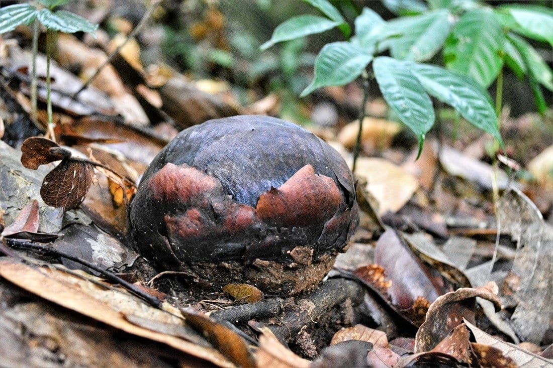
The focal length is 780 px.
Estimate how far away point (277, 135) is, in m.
0.451
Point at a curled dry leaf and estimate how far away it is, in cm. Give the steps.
Pixel: (451, 314)
Edges: (415, 342), (493, 282)
Apparent size = √((493 − 415)² + (342 − 282)²) = 98 px
True size ≈ 6.0 cm
Distance = focal length × true size ÷ apparent size = 780 × 6.0 ÷ 98 = 47.8 cm
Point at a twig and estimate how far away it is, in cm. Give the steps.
Pixel: (92, 267)
Edges: (10, 239), (161, 302)
Apparent size = √((161 − 10)² + (302 − 239)²) = 164 px
True size ≈ 8.6 cm
Distance = focal length × true size ÷ apparent size = 780 × 8.6 ÷ 164 = 40.9 cm
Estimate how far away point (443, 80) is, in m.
0.580
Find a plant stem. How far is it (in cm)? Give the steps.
Pixel: (49, 83)
Edges: (48, 29), (50, 138)
Apparent size = √((50 − 48)² + (138 − 29)²) = 109 px
True size ≈ 7.5 cm
Distance = focal length × true size ÷ apparent size = 780 × 7.5 ÷ 109 = 53.7 cm
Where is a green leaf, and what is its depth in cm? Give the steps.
Pixel: (459, 95)
Edges: (407, 62), (501, 140)
Apparent size = √((501 − 407)² + (140 − 62)²) = 122 px
True size ≈ 8.9 cm
Distance = focal length × true size ÷ apparent size = 780 × 8.9 ÷ 122 = 56.9 cm
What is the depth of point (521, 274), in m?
0.582
